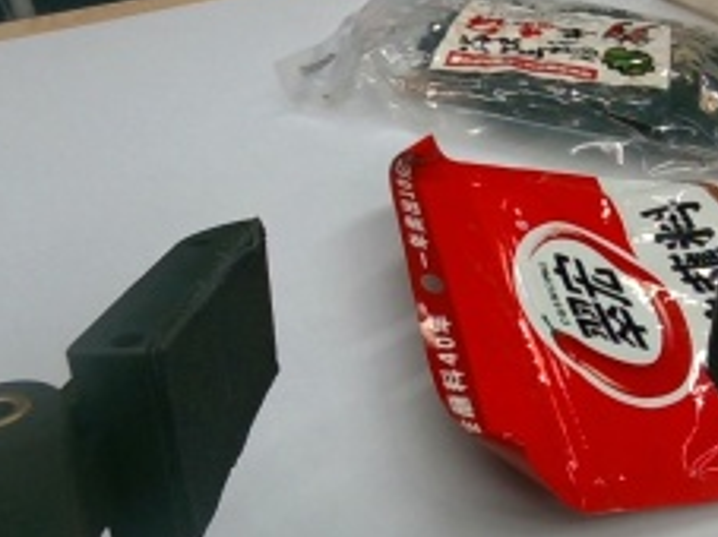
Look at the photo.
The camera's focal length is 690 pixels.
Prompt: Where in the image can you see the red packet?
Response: (x=618, y=330)

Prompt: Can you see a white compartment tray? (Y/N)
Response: N

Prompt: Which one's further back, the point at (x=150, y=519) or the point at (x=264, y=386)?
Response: point at (x=264, y=386)

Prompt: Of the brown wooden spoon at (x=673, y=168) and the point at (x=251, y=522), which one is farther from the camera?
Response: Not in this picture

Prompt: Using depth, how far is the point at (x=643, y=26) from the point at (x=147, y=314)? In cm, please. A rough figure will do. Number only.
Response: 39

